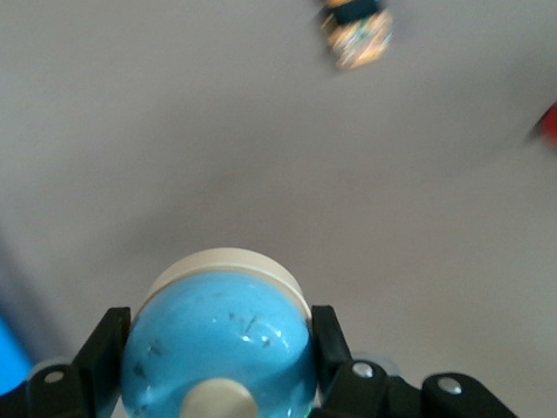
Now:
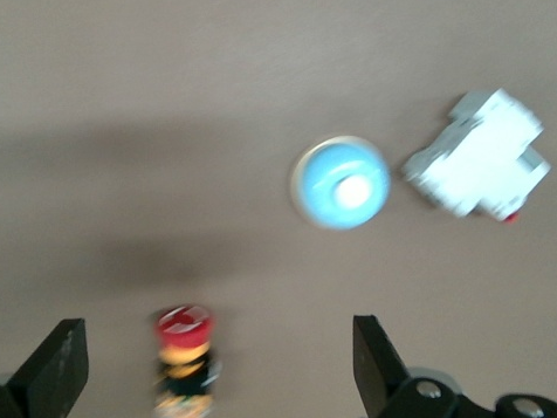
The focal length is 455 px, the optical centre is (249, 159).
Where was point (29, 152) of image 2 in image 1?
out of view
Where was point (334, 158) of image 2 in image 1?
out of view
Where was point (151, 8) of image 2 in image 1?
out of view
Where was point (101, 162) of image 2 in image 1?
out of view
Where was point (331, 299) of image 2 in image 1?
out of view
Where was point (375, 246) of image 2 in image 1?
out of view
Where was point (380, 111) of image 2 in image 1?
out of view
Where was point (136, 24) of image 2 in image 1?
out of view
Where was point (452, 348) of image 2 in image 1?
out of view
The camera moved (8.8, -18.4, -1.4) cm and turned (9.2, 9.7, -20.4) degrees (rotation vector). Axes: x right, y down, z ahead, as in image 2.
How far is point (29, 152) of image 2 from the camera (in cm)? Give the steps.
In image 1: out of view, so can't triangulate
Depth by eye: about 30.8 cm
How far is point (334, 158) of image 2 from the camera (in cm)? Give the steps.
In image 1: out of view, so can't triangulate
Depth by eye: about 29.1 cm
